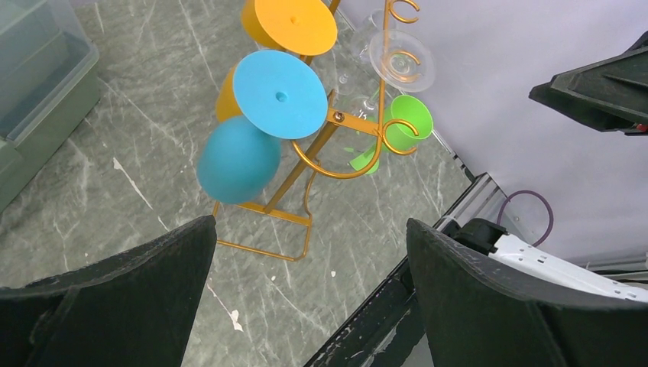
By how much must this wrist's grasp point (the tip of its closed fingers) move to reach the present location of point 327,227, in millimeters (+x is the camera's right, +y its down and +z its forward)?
(14, 58, 452)

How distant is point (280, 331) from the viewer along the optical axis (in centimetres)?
51.1

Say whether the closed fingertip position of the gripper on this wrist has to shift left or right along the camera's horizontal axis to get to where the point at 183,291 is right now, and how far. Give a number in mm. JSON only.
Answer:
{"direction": "left", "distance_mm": 43}

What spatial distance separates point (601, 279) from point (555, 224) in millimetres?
350

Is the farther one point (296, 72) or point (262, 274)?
point (262, 274)

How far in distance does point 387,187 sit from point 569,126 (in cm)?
37.0

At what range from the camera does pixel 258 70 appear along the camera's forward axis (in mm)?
243

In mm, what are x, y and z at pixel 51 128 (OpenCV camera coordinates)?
(-350, -73, 420)

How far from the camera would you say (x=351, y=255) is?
0.602 metres

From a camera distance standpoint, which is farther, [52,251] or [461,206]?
[461,206]

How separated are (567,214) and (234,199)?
2.449ft

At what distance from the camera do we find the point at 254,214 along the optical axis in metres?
0.557

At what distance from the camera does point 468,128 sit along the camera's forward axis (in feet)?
2.595

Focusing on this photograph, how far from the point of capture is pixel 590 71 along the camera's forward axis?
0.269m

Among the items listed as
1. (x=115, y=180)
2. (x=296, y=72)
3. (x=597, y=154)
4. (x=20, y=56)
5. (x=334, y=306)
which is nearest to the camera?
(x=296, y=72)

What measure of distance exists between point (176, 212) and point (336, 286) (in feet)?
0.951

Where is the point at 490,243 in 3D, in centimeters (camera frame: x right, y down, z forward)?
(27.1, 9.4, 53.3)

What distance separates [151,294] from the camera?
0.310 feet

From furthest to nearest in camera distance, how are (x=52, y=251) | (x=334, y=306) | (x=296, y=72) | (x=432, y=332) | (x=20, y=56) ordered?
(x=334, y=306), (x=52, y=251), (x=20, y=56), (x=296, y=72), (x=432, y=332)

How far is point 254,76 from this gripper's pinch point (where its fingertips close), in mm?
141

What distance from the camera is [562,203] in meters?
0.726

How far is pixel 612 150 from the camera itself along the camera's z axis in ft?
1.998

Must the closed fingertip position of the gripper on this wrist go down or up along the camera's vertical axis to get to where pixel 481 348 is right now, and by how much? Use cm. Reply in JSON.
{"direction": "down", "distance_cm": 2.2}

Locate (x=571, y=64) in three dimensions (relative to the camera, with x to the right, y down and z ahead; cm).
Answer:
(44.3, -21.6, 58.3)

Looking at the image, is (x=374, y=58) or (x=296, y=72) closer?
(x=296, y=72)

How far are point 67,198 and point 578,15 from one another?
845 millimetres

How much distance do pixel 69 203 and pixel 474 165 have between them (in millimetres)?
831
